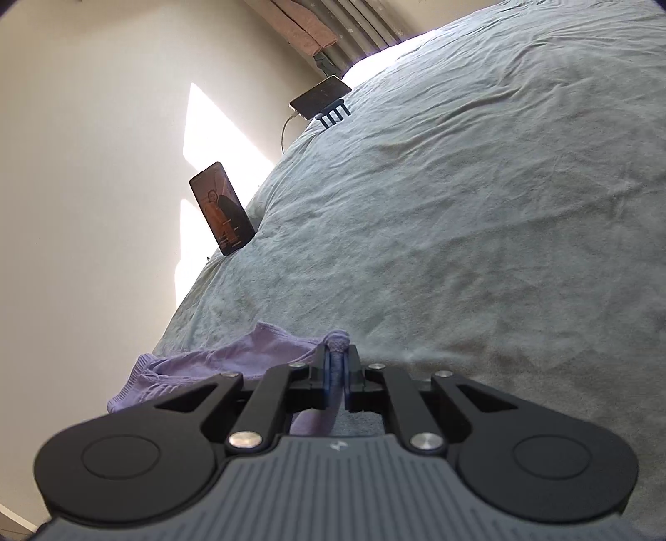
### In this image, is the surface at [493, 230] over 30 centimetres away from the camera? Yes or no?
no

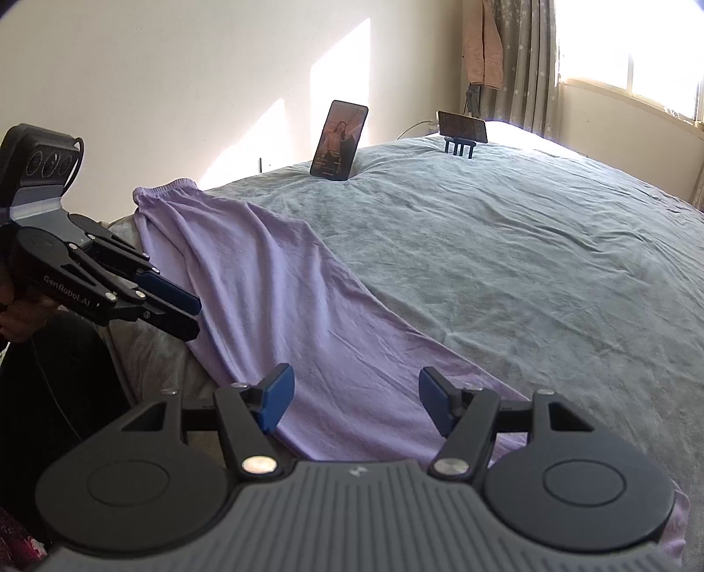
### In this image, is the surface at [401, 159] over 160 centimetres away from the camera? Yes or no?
no

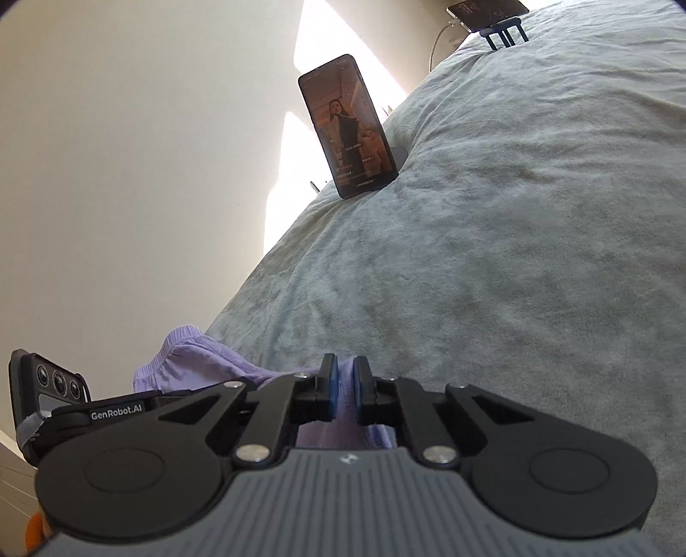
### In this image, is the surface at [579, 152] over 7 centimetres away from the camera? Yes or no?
yes

